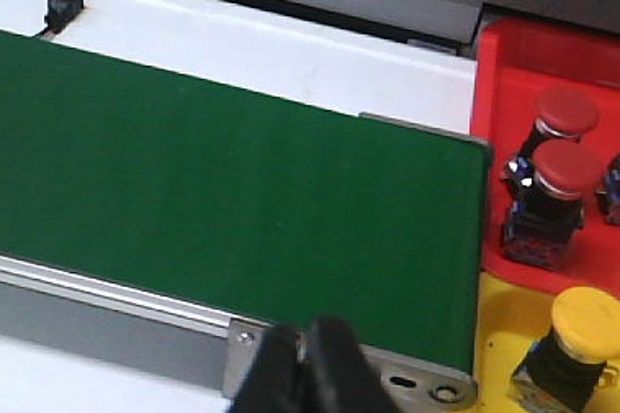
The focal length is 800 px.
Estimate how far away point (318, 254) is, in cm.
39.0
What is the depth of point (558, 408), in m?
0.40
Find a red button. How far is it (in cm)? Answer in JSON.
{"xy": [565, 108], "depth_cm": 47.2}
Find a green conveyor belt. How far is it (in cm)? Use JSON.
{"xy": [270, 208], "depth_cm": 40.6}
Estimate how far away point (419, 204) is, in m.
0.42
